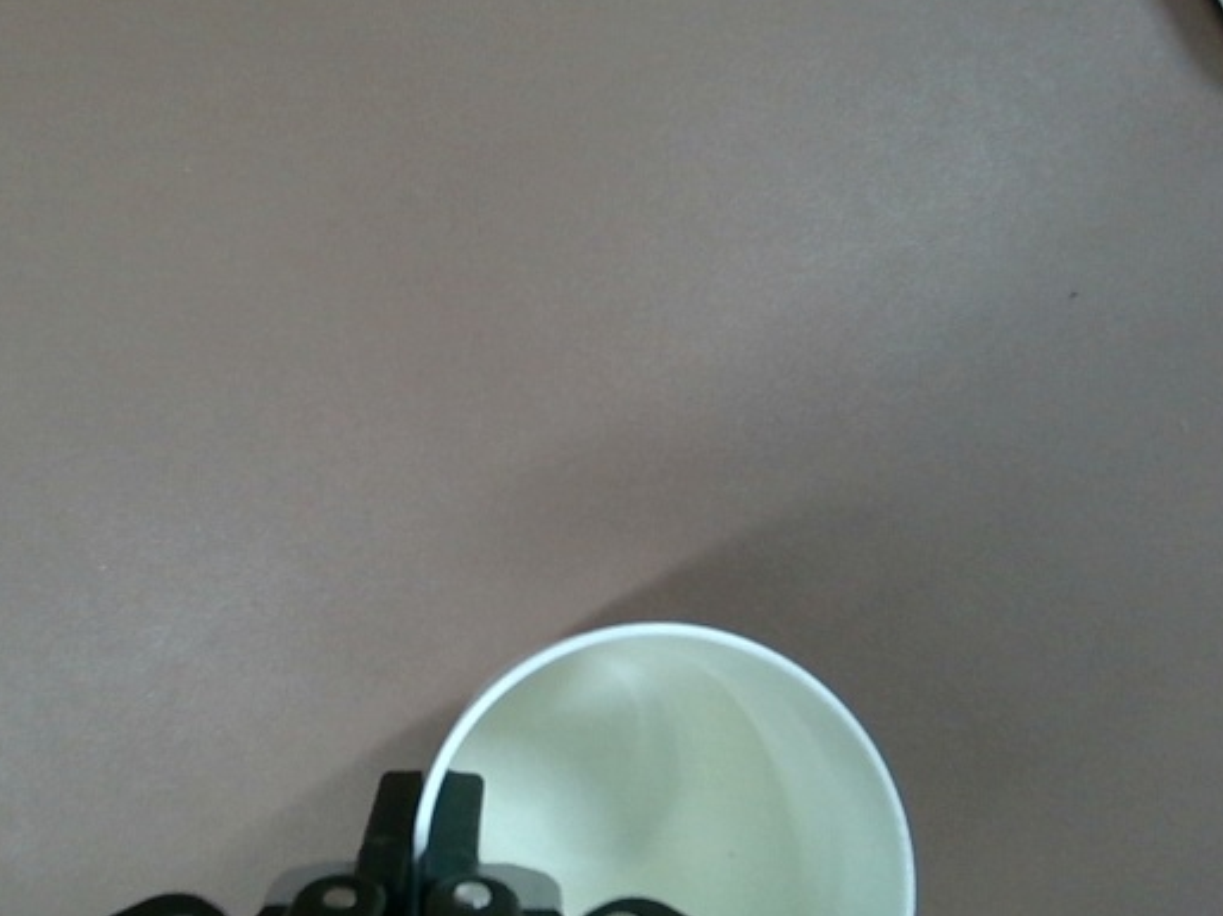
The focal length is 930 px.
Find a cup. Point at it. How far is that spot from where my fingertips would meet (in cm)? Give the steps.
Where the fingertips would meet: at (427, 861), depth ≈ 16.4 cm
Cup: at (676, 764), depth ≈ 20.6 cm
Forward = object depth - fingertip depth = 20.6 - 16.4 = 4.2 cm
Right of the fingertips ≈ 5.3 cm
Down from the fingertips ≈ -0.6 cm
Distance = sqrt(forward^2 + right^2 + down^2) = sqrt(4.2^2 + 5.3^2 + (-0.6)^2) = 6.8 cm
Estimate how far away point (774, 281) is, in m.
0.266
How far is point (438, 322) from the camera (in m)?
0.265
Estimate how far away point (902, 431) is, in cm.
26.4
